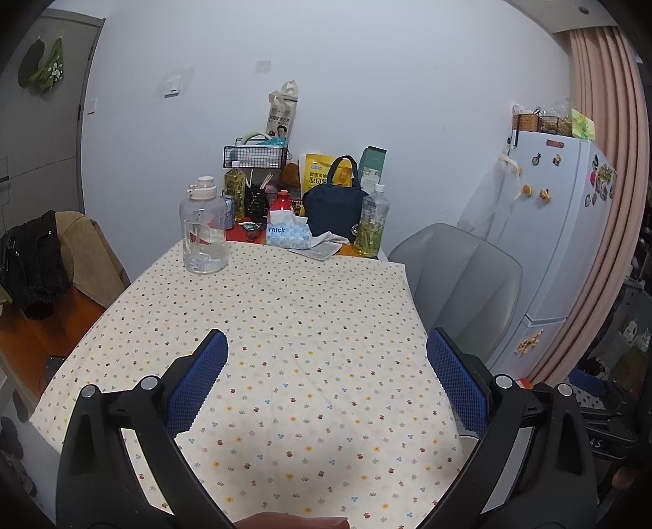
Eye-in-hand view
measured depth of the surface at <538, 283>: 32.1 in.
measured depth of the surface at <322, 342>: 17.0 in.
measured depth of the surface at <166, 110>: 36.1 in.
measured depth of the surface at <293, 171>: 40.8 in.
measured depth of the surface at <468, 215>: 46.0 in.
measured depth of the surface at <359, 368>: 15.3 in.
